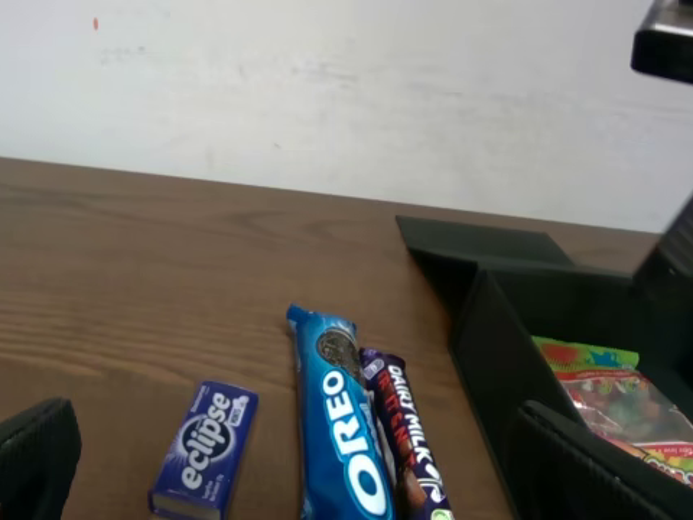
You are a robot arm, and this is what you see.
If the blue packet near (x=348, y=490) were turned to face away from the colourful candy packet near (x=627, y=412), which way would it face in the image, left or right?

left

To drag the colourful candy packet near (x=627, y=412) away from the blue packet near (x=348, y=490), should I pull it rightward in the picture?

yes

